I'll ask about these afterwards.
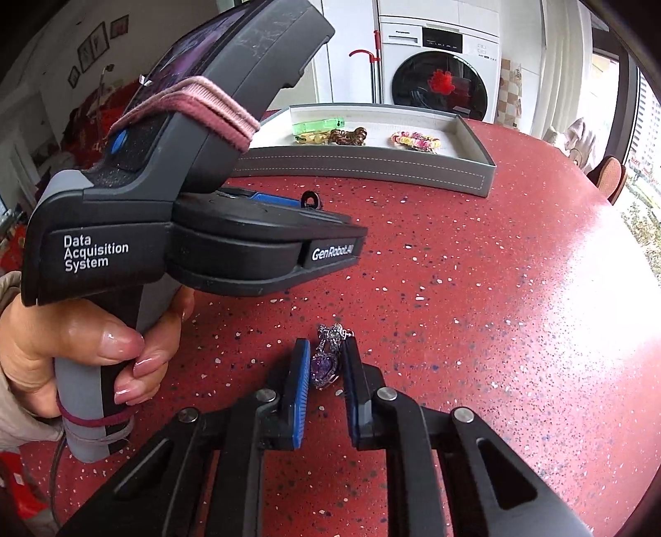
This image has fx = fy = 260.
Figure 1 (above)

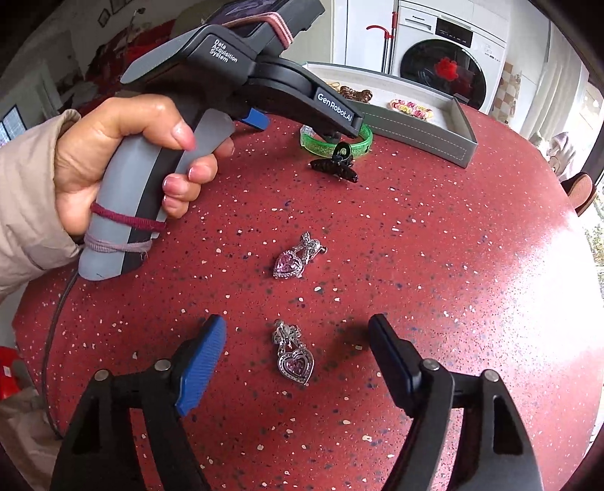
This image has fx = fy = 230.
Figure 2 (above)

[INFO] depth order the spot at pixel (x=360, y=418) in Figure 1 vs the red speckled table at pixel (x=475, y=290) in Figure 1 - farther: The red speckled table at pixel (x=475, y=290) in Figure 1
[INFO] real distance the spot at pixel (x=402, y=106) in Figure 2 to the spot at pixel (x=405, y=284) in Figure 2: 26 cm
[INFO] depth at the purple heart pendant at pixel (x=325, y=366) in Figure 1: 12 cm
